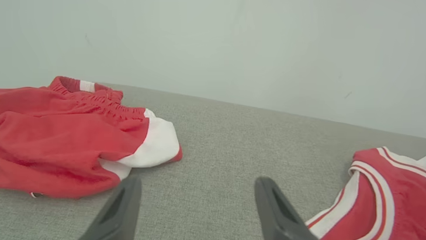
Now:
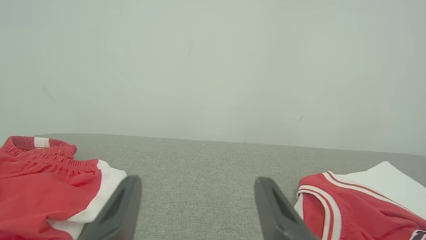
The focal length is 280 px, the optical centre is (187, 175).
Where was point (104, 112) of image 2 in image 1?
[144, 66]
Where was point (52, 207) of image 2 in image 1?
[103, 147]
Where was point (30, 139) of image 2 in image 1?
[76, 81]
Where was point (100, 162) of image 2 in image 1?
[147, 111]
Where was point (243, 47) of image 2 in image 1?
[300, 10]
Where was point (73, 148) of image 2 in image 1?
[120, 94]
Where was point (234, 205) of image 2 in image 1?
[282, 170]
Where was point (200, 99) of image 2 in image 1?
[245, 62]
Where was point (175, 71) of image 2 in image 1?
[223, 29]
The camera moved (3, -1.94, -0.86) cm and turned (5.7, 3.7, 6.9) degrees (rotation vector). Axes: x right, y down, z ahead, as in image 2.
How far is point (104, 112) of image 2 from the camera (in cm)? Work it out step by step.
Match in image 1: (144, 66)
Lens distortion: small
With the camera's turn undone = (144, 66) rotated by (-5.7, -3.7, -6.9) degrees = (116, 103)
Shift in x = 116 - 104 = 12 px
Pixels from centre = 116 - 187 = -71 px
Depth = (focal length × move right - pixels from centre × move ahead) / shift = (280 × 3 - (-71) × (-0.86)) / 12 = (840 - 61.06) / 12 = 778.94 / 12 = 64.9 cm
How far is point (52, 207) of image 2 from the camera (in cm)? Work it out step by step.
Match in image 1: (103, 147)
Lens distortion: small
With the camera's turn undone = (103, 147) rotated by (-5.7, -3.7, -6.9) degrees = (82, 186)
Shift in x = 82 - 52 = 30 px
Pixels from centre = 82 - 187 = -105 px
Depth = (focal length × move right - pixels from centre × move ahead) / shift = (280 × 3 - (-105) × (-0.86)) / 30 = (840 - 90.3) / 30 = 749.7 / 30 = 25.0 cm
